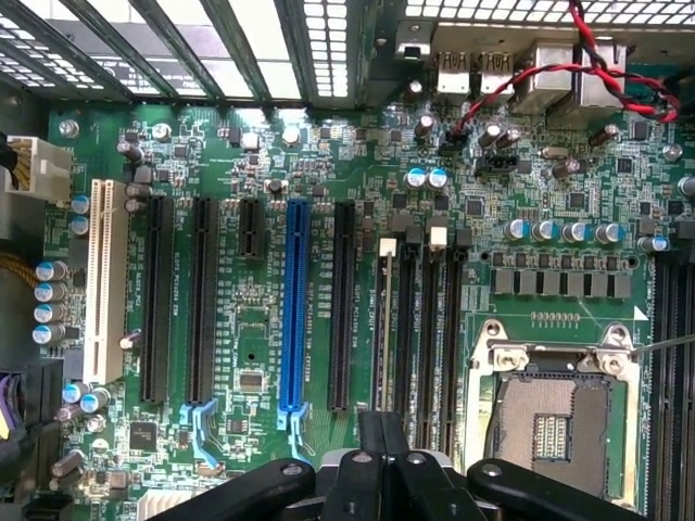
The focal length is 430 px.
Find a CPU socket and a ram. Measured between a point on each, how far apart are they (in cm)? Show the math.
CPU socket: pixel (554, 417), depth ≈ 19.0 cm
Ram: pixel (382, 327), depth ≈ 18.9 cm
Difference in the image plane ≈ 8.8 cm
Depth difference = 19.0 - 18.9 = 0.1 cm
Straight-line distance = √(difference in the image plane² + depth difference²) = √(8.8² + 0.1²) = 8.8 cm
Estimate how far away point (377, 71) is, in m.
0.187
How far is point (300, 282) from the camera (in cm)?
18.2
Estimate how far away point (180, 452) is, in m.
0.191
